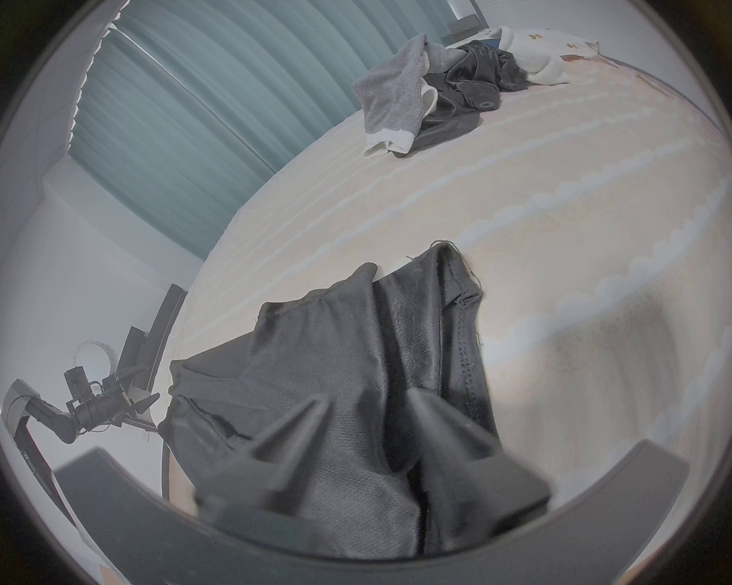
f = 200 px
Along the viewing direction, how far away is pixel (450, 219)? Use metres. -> 0.144
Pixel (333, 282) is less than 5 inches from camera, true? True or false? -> False
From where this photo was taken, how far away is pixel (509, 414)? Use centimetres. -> 6.9
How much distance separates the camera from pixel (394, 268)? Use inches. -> 5.9
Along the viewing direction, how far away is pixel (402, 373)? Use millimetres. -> 110
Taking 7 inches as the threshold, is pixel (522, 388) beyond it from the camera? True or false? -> False
